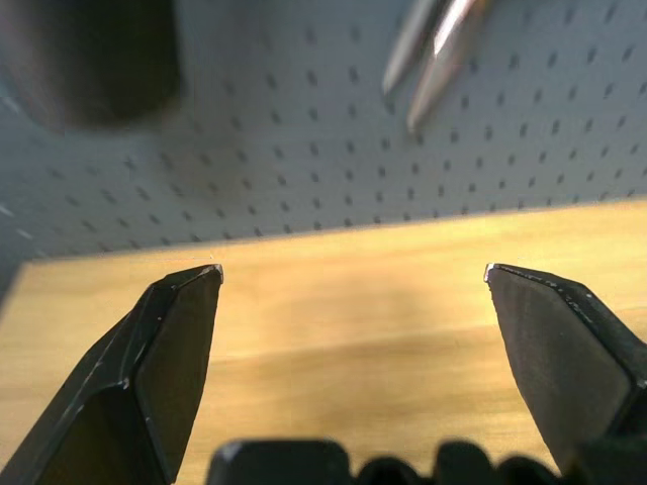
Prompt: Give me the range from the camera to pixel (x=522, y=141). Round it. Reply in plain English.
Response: Close to 28 cm.

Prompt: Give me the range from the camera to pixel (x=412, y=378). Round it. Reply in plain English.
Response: Close to 23 cm.

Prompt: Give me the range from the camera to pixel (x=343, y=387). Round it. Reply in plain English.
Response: Close to 23 cm.

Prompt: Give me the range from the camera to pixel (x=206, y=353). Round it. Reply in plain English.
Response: Close to 9 cm.

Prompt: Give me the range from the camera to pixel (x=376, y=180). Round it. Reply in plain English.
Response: Close to 29 cm.

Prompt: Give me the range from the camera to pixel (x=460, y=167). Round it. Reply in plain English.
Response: Close to 29 cm.

